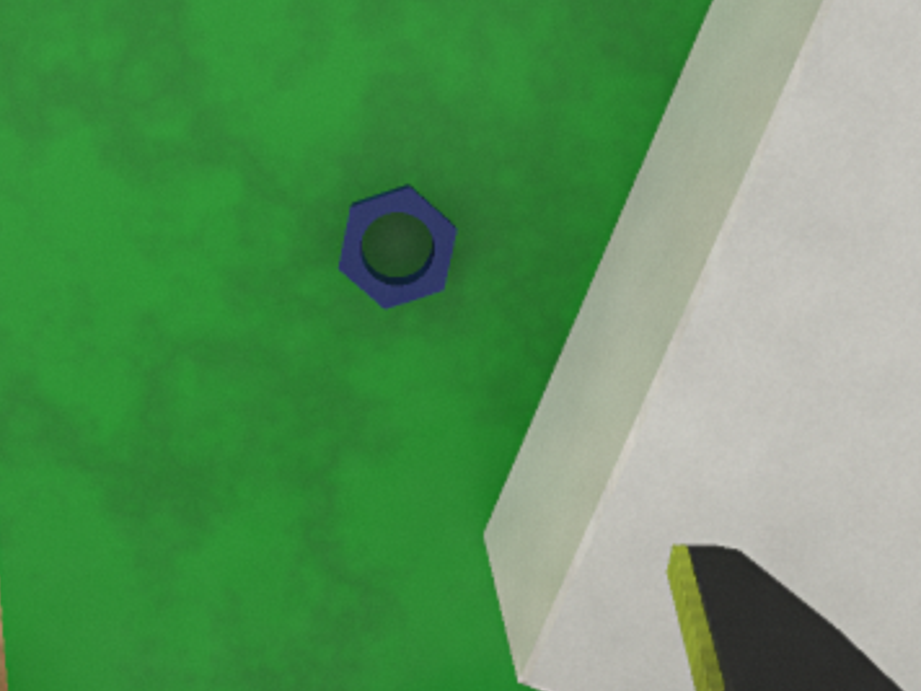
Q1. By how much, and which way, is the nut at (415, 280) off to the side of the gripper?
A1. right: 0.9 centimetres

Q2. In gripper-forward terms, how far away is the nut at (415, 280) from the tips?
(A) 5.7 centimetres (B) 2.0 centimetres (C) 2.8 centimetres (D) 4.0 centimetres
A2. (A) 5.7 centimetres

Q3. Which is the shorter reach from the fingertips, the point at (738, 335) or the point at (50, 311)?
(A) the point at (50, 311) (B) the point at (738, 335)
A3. (B) the point at (738, 335)

